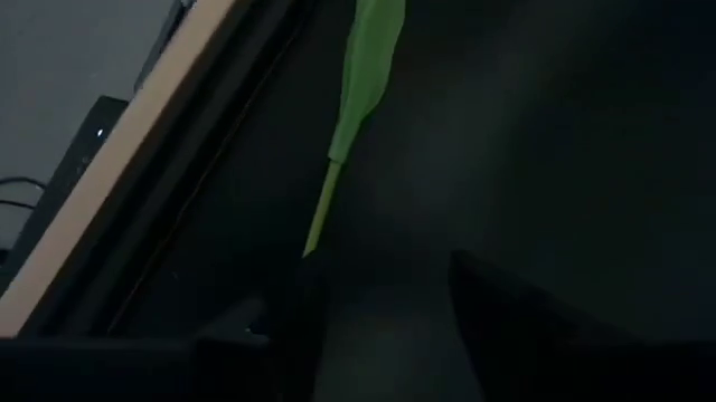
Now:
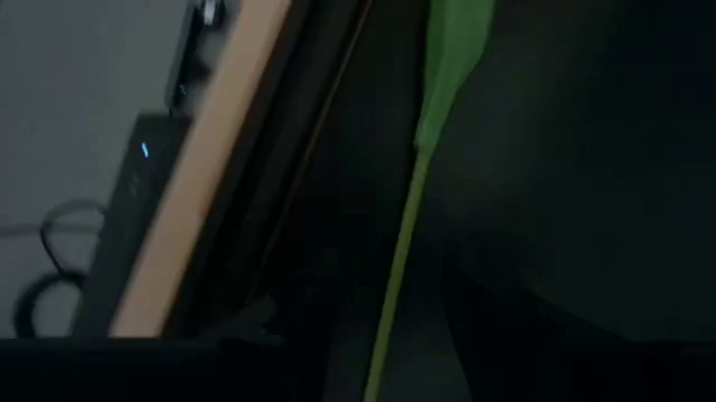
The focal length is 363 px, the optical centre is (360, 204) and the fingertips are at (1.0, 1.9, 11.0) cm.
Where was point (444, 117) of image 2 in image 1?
[352, 138]
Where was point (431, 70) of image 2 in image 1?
[344, 92]
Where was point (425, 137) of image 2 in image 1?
[336, 152]
